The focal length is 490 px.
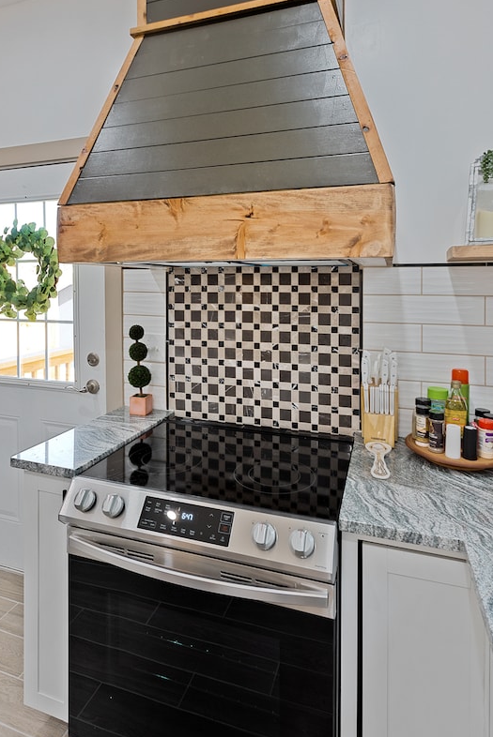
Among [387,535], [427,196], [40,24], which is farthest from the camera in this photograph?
[40,24]

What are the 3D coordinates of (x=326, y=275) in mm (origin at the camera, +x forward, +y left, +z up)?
(1823, -298, 352)

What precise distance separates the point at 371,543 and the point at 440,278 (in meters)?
0.96

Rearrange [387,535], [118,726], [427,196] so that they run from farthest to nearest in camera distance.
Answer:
[427,196]
[118,726]
[387,535]

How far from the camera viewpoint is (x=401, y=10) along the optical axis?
166 cm

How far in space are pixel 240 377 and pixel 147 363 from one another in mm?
438

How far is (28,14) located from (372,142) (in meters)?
2.02

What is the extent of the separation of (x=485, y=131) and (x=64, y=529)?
1.89 m

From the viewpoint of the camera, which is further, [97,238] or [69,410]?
[69,410]

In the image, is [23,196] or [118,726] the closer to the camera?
[118,726]

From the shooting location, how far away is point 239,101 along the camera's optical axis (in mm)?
1347

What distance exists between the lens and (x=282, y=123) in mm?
1300

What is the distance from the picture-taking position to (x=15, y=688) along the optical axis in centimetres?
186

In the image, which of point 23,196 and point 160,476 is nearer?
point 160,476

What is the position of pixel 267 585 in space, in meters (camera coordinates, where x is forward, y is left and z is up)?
(1.21, -0.05, -0.52)

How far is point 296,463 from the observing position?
1607 mm

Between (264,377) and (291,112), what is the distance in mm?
975

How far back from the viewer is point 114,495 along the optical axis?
4.52 ft

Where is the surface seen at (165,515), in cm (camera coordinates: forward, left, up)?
(132, 22, -39)

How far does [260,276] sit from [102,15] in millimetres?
1406

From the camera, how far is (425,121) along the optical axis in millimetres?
1674

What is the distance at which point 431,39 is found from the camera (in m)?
1.64

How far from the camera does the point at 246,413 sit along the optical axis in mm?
1980
